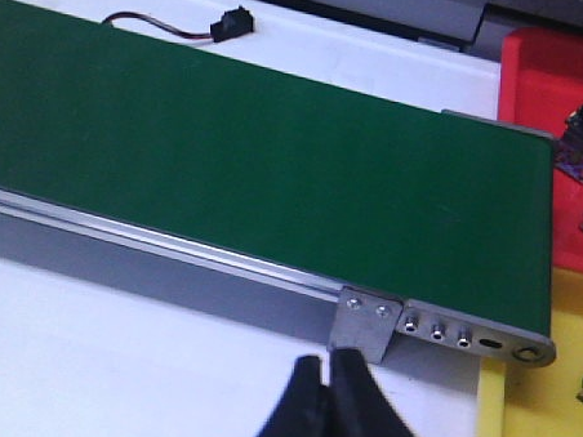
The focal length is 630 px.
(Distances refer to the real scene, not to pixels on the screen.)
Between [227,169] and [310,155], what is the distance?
0.051 meters

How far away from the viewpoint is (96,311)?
15.33 inches

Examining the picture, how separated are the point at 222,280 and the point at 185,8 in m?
0.283

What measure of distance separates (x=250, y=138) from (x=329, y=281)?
11.0 cm

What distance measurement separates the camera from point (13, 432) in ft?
1.118

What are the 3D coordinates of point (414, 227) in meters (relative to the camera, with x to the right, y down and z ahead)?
(0.070, 0.005, 0.358)

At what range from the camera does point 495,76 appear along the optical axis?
553mm

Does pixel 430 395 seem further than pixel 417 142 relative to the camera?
No

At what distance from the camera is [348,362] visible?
0.350 feet

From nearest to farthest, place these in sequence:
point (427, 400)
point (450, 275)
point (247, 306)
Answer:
point (450, 275)
point (427, 400)
point (247, 306)

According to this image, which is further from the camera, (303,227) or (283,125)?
(283,125)

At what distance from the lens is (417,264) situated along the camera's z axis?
1.122 feet

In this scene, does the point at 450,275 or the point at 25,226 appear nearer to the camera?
the point at 450,275

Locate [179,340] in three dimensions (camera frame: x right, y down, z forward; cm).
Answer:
(-6.6, 7.3, 38.1)

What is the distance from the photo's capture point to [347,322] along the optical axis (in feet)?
1.153

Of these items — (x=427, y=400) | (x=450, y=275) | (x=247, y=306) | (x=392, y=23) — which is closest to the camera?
(x=450, y=275)

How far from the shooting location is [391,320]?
1.112 ft

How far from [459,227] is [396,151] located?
0.066m

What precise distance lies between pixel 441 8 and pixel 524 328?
342 millimetres

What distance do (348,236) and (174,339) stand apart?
12.2 cm

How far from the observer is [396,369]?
37.9 centimetres

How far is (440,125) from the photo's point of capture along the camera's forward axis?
412mm

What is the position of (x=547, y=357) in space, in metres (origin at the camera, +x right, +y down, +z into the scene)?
(0.133, 0.072, 0.323)
